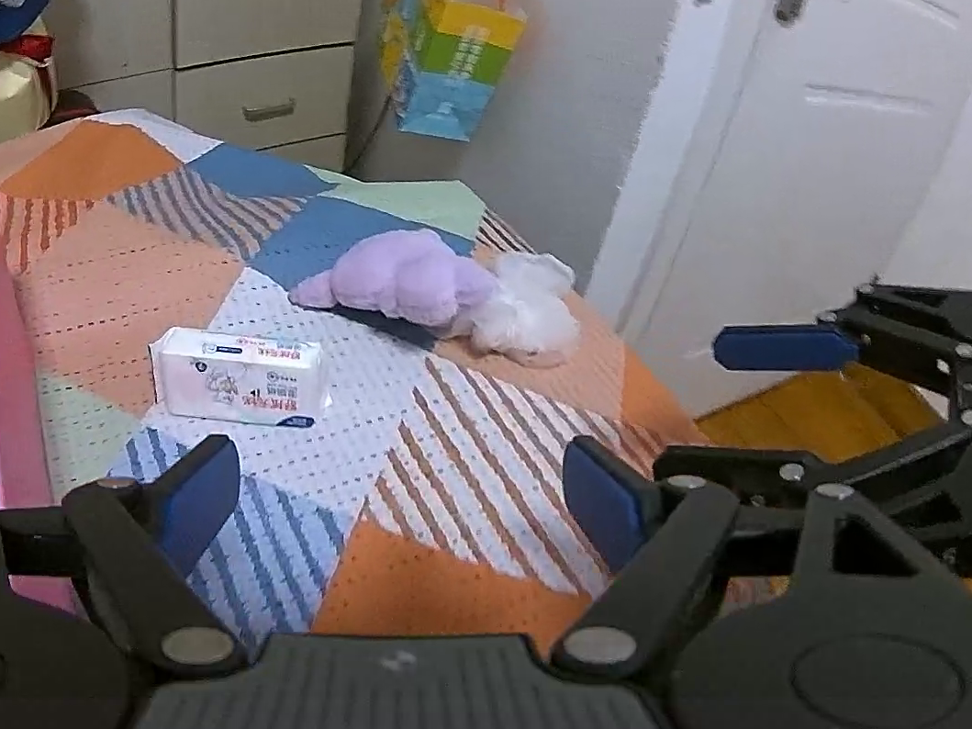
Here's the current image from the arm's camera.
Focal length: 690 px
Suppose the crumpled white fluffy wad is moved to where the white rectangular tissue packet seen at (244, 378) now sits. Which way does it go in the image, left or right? left
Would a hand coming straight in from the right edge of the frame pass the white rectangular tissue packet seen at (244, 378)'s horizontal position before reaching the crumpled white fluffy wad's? no
